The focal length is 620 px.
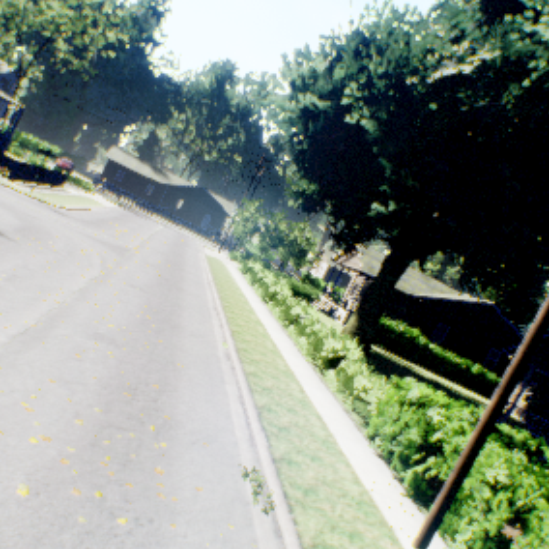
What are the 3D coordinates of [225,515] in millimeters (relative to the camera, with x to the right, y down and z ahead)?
(-612, 2955, 7341)

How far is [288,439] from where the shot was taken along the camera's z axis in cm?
1130

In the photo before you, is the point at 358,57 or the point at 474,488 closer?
the point at 474,488

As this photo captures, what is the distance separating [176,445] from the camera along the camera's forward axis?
8.74 m

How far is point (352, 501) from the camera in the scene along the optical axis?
380 inches

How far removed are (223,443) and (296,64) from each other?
26775 mm

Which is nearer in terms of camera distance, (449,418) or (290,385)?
(449,418)

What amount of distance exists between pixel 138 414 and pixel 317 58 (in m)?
28.2

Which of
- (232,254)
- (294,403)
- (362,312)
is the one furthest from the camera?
(232,254)

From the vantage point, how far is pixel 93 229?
103ft

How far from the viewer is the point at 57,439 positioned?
280 inches

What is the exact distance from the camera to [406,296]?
52435 millimetres

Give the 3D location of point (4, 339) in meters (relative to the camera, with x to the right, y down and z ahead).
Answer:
(-4.29, 1.05, 9.58)

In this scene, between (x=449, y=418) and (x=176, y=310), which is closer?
(x=449, y=418)

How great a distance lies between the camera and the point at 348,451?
1255cm

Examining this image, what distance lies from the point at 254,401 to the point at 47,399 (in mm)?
5482

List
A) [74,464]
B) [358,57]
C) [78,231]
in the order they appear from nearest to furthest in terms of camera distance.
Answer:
1. [74,464]
2. [358,57]
3. [78,231]

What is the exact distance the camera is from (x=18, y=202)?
1080 inches

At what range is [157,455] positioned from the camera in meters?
8.09

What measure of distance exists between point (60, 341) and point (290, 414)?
512 cm

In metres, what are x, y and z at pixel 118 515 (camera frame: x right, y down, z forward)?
(-1.62, 2.50, 6.17)

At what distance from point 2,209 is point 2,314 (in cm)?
1365

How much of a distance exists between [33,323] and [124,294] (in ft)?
22.9
